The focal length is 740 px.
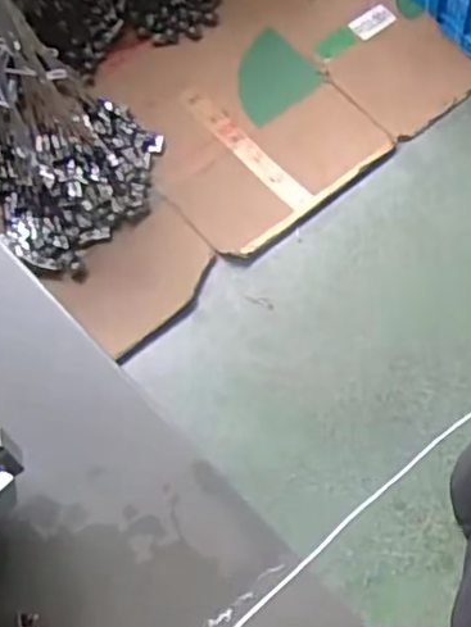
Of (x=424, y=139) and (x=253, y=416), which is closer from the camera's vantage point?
(x=253, y=416)

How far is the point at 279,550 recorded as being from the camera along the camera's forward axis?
53.3 cm

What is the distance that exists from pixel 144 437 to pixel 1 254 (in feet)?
0.684

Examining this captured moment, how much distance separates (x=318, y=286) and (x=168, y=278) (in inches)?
12.61

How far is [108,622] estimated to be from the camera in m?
0.520

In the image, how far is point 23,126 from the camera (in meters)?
1.605

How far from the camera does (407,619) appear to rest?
3.831ft

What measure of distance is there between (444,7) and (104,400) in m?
1.368

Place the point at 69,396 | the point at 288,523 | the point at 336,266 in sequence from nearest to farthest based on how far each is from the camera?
1. the point at 69,396
2. the point at 288,523
3. the point at 336,266

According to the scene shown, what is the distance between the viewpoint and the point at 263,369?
54.82 inches

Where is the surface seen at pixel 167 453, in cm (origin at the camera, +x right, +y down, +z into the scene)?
(-5.2, 10.8, 56.8)

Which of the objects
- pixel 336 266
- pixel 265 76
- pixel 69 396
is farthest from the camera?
pixel 265 76

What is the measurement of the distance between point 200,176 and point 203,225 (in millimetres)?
100

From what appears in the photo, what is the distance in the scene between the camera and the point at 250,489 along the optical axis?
1.313 meters

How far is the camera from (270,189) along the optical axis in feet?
5.183

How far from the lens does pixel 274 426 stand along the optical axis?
1344 mm

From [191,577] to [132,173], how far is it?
4.000 feet

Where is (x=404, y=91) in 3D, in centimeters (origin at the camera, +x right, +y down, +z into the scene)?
(36.8, -47.7, 162.5)

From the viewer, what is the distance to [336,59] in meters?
1.711

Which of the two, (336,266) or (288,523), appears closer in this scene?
(288,523)

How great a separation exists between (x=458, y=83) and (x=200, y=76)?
58.2cm

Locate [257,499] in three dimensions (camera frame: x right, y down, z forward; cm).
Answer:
(3.9, 33.5, 130.5)

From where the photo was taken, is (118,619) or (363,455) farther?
(363,455)
